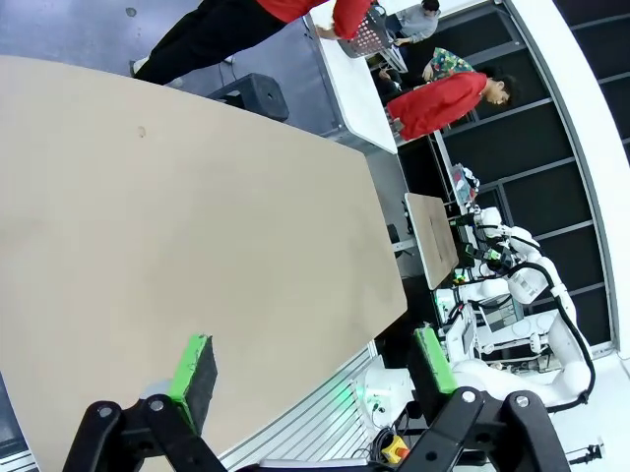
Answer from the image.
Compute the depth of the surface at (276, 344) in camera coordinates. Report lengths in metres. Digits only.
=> 0.623
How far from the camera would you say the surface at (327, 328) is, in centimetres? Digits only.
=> 77.3
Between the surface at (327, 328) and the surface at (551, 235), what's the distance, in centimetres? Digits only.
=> 452.2
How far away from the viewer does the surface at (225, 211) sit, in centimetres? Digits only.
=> 60.3
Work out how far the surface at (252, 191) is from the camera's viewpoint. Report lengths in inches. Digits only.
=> 26.7
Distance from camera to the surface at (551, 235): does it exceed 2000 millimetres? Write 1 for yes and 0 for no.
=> 1
